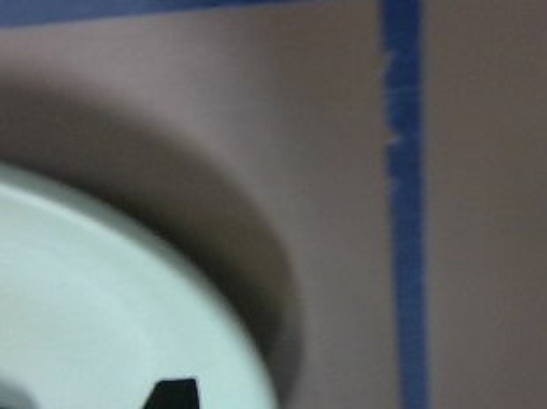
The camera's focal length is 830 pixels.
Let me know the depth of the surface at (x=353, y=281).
23.9 centimetres.
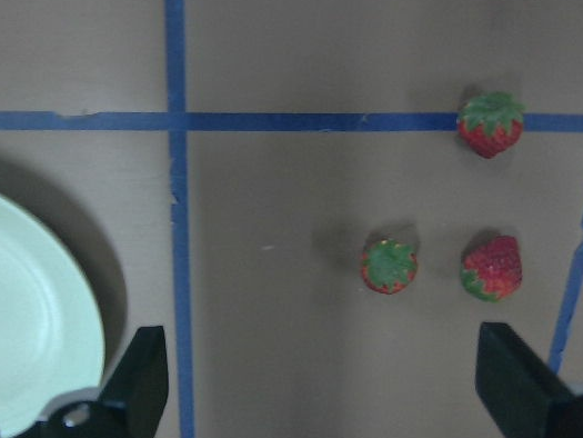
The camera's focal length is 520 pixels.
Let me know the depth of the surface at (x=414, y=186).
29.4 centimetres.
